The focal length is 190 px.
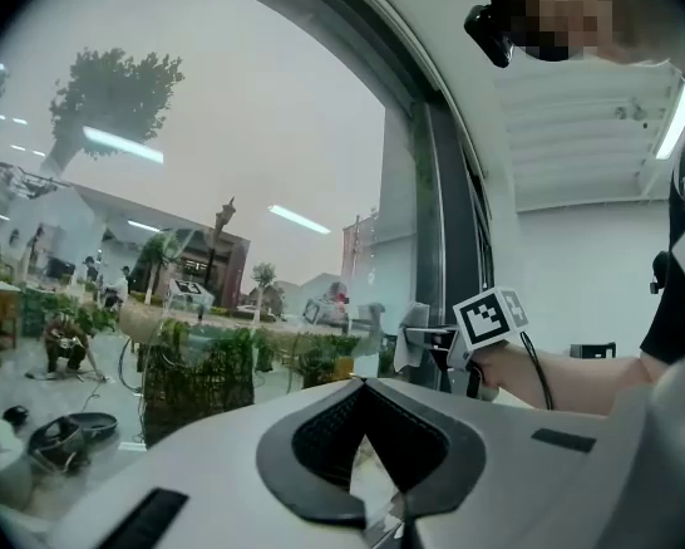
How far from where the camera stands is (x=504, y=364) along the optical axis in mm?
184

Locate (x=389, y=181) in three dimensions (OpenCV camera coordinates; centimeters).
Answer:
(18.8, -38.6, 73.0)

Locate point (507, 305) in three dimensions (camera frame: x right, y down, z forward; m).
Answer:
(0.206, 0.037, 0.186)

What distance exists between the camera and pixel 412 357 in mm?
314

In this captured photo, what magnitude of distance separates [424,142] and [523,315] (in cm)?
99.2

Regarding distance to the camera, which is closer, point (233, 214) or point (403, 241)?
point (233, 214)

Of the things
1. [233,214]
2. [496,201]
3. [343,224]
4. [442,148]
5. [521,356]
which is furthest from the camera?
[496,201]

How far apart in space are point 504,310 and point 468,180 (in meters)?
0.725

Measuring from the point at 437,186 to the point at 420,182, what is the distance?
0.092 m

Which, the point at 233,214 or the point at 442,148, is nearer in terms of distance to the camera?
the point at 233,214

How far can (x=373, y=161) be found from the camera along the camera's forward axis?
0.688 metres

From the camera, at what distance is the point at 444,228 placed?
663 mm

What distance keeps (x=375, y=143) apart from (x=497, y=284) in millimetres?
1283

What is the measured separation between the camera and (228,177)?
1.226 ft

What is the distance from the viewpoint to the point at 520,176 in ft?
4.741

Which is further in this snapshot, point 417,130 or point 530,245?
point 530,245

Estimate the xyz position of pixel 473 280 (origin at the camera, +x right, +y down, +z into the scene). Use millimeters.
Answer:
(434, 15, 546)

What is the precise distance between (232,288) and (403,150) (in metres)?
0.961

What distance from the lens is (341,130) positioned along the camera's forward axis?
2.000ft

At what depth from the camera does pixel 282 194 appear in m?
0.453

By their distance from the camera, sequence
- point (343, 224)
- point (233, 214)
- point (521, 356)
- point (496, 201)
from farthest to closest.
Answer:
point (496, 201)
point (343, 224)
point (233, 214)
point (521, 356)

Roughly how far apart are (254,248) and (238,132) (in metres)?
0.310

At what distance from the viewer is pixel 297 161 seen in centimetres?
49.1
